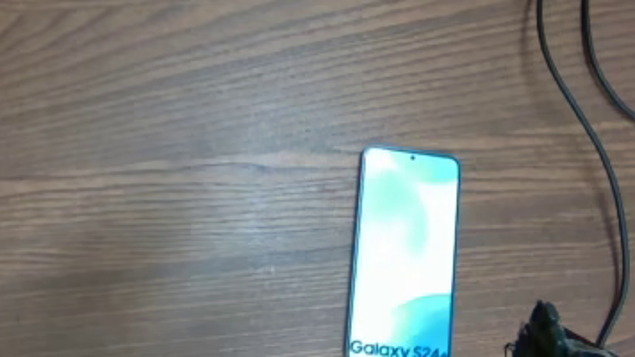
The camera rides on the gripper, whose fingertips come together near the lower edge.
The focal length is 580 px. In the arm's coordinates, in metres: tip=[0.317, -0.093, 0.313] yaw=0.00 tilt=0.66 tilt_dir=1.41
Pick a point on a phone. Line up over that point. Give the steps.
Phone: pixel (400, 315)
Where the gripper would land: (189, 278)
Offset right in the picture ≈ 0.151 m
Offset up in the picture ≈ -0.025 m
Picture right, in the arm's axes = (cos(yaw), sin(yaw)) = (cos(0.00), sin(0.00)) = (1.000, 0.000)
Picture up, in the arm's axes = (-sin(yaw), cos(yaw)) = (0.000, 1.000)
Move = offset right × picture right + offset up × picture up = 0.151 × (1.000, 0.000) + (-0.025) × (0.000, 1.000) = (0.151, -0.025) m
Goal = tip + move = (0.317, -0.093) + (0.151, -0.025) = (0.468, -0.118) m
Distance to move = √(0.151² + (-0.025)²) = 0.153 m
Lined up already (within 0.02 m)? 0.153 ≥ 0.02, so no
